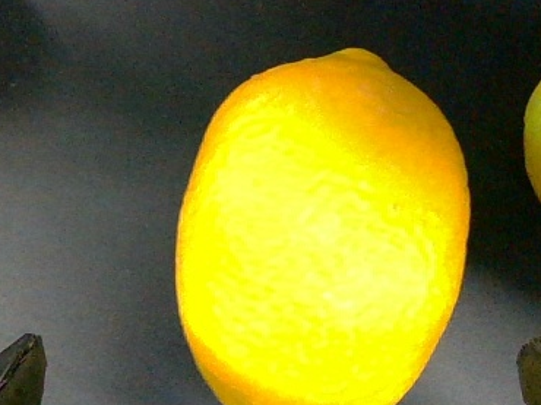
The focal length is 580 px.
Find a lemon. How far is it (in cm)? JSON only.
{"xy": [325, 250], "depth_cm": 10.2}
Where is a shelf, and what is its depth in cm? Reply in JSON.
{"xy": [56, 237], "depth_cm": 17.6}
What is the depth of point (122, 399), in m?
0.169
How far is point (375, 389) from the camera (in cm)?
10.8
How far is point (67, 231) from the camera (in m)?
0.176
